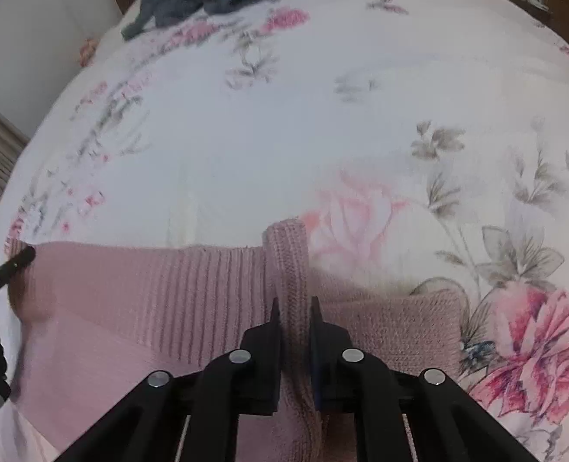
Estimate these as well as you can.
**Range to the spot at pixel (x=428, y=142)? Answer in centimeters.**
17.4 centimeters

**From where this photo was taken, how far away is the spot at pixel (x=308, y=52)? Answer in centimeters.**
29.1 centimeters

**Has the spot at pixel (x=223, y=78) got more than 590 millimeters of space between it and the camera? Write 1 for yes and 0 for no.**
0

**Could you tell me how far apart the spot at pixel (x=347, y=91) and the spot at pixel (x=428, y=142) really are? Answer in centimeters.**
9.8 centimeters

